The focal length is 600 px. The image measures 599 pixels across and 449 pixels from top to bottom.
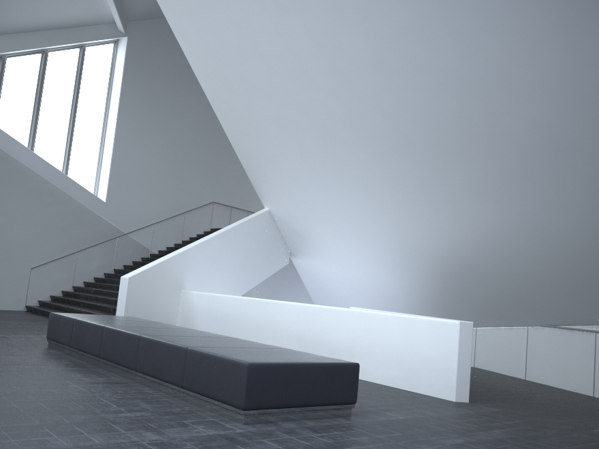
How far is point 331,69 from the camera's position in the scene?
35.1ft

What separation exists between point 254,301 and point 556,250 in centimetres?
572

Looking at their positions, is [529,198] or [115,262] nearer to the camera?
[529,198]

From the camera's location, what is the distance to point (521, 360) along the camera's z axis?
12166mm

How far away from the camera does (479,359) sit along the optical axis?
44.3 ft

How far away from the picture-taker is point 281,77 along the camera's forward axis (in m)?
12.1

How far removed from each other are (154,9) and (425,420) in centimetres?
1881

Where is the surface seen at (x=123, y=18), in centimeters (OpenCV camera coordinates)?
(-590, -693, 2025)

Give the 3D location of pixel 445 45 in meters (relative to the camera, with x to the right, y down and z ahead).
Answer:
(2.02, -2.48, 8.31)

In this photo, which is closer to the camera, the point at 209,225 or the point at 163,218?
the point at 163,218

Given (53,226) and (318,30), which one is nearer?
(318,30)

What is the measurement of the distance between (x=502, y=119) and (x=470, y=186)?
6.09ft

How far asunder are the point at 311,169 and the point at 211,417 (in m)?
8.97

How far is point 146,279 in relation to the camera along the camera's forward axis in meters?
13.4

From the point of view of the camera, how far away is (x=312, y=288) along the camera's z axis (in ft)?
67.6

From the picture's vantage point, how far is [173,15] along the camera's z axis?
44.8 feet

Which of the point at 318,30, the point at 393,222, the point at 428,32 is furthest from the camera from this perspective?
the point at 393,222

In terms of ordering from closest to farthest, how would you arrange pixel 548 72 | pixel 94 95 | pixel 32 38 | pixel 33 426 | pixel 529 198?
pixel 33 426 → pixel 548 72 → pixel 529 198 → pixel 32 38 → pixel 94 95

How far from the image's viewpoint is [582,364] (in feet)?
34.8

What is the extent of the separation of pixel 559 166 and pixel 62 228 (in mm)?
15402

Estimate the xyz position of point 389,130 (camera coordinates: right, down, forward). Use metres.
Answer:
(1.61, -1.67, 10.73)

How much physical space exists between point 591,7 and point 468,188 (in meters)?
4.22

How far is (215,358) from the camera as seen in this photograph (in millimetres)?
6063
